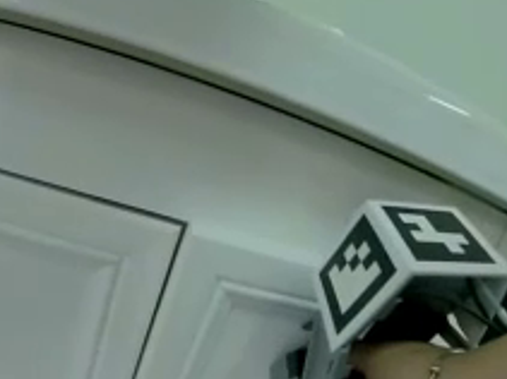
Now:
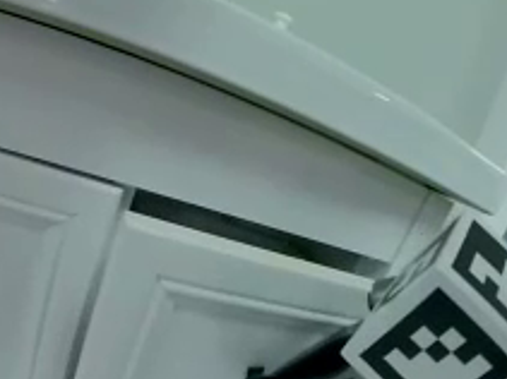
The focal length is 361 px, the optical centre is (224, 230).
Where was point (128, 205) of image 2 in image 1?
[184, 242]
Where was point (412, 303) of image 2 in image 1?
moved
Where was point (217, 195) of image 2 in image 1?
[281, 228]
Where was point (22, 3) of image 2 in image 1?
[66, 22]
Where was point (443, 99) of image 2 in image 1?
[497, 111]
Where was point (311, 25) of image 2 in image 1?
[359, 40]
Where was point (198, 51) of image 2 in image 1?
[262, 70]
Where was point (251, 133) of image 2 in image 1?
[317, 159]
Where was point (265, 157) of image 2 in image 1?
[333, 184]
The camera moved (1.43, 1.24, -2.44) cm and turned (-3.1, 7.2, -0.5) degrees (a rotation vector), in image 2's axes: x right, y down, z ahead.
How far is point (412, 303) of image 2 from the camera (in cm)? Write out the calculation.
Match in image 1: it moved, so can't triangulate
Estimated depth ~ 14.3 cm
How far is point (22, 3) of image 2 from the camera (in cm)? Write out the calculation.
Match in image 1: (66, 22)
Lens distortion: too large to triangulate
Estimated depth ~ 17.0 cm
